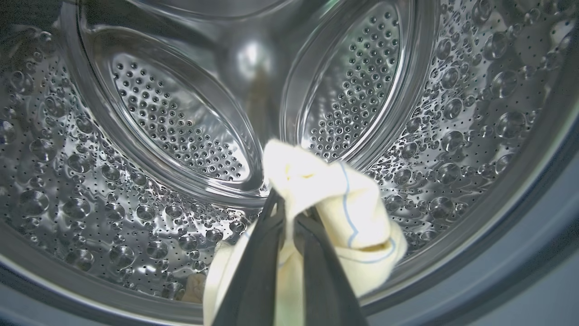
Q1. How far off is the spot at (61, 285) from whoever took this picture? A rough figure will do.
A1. 14 cm

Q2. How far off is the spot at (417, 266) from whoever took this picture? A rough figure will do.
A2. 15 cm

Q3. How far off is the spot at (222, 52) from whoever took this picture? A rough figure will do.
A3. 33 cm

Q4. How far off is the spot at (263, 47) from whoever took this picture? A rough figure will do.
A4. 33 cm

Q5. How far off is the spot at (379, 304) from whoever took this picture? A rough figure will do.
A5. 15 cm

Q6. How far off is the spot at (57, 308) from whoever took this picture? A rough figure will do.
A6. 13 cm

